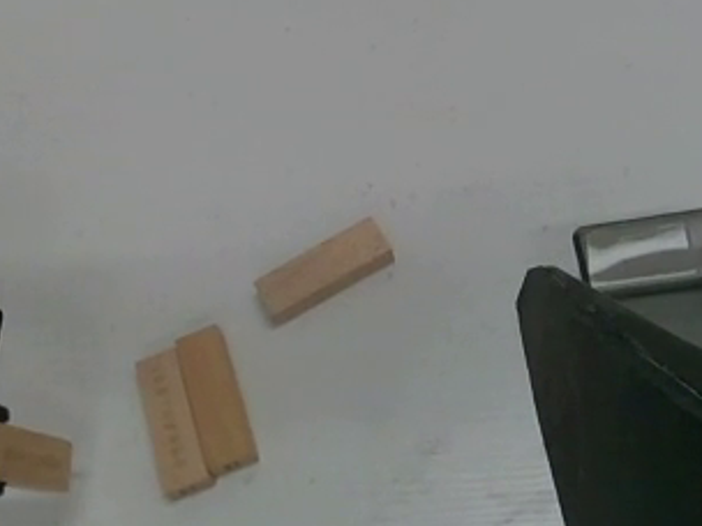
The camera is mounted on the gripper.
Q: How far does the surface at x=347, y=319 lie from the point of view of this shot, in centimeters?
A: 49.6
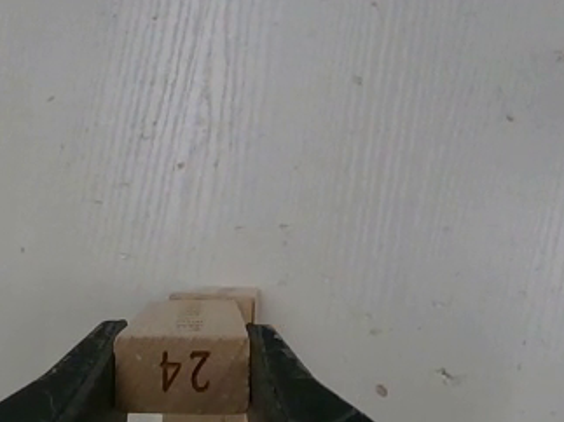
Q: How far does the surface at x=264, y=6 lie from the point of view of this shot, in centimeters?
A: 29.5
